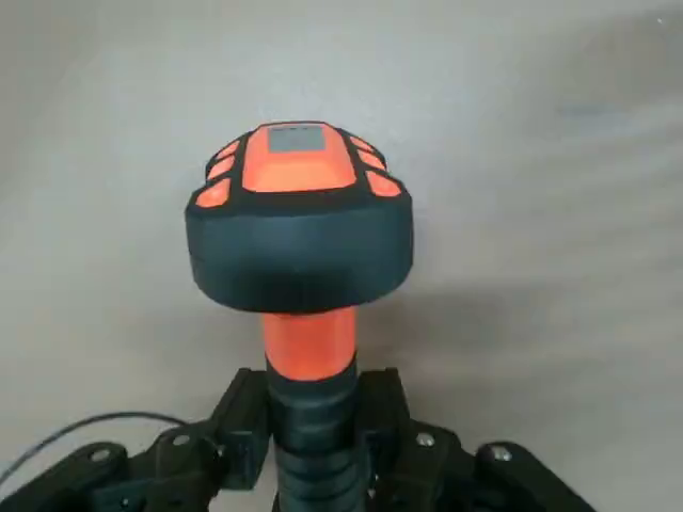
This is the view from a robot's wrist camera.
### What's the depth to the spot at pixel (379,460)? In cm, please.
11.0

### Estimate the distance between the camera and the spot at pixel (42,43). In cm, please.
19.4

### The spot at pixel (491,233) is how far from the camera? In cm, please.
19.7

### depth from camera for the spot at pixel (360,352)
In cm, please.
20.3

